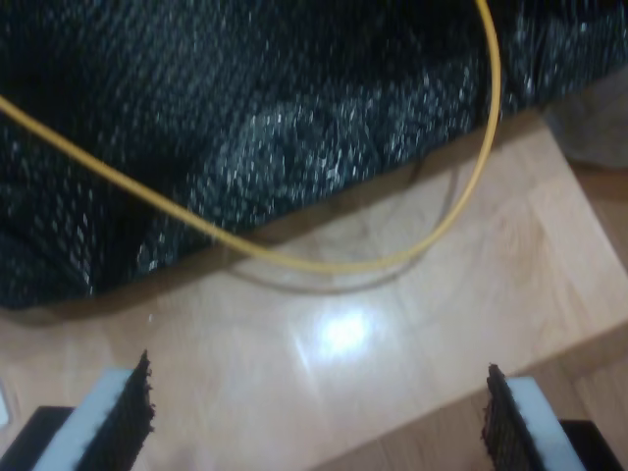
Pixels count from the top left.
In the depth comparison of point x=1, y=244 and point x=382, y=24, the closer one is point x=1, y=244.
Measured from the camera, point x=299, y=85 is 42.1 cm away.
Seen from the camera, point x=113, y=354 lies at a depth of 39.2 cm.
The scene depth at point x=321, y=247 is 41.2 cm.
